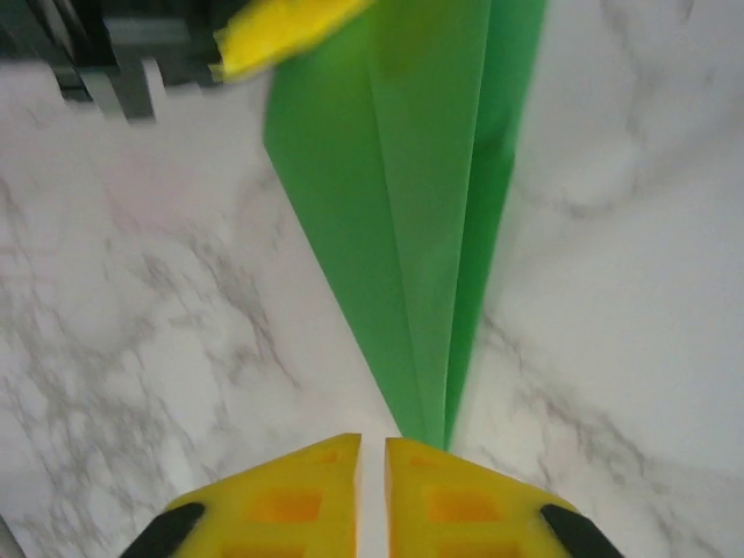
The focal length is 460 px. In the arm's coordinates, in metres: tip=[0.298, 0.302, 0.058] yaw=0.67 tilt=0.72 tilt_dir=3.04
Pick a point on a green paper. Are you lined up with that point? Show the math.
Green paper: pixel (393, 121)
Going straight down, the gripper lands at: (458, 415)
Gap right in the picture ≈ -0.019 m
Gap up in the picture ≈ 0.089 m
Picture right, in the arm's axes = (cos(yaw), sin(yaw)) = (cos(0.67), sin(0.67)) = (0.784, 0.621)
Picture up, in the arm's axes = (-sin(yaw), cos(yaw)) = (-0.621, 0.784)
Move = gap right × picture right + gap up × picture up = -0.019 × (0.784, 0.621) + 0.089 × (-0.621, 0.784) = (-0.070, 0.058) m
Target = tip + move = (0.298, 0.302) + (-0.070, 0.058) = (0.228, 0.360) m
Distance to move = √((-0.070)² + 0.058²) = 0.091 m
Lined up (within 0.02 m)? 0.091 ≥ 0.02, so no
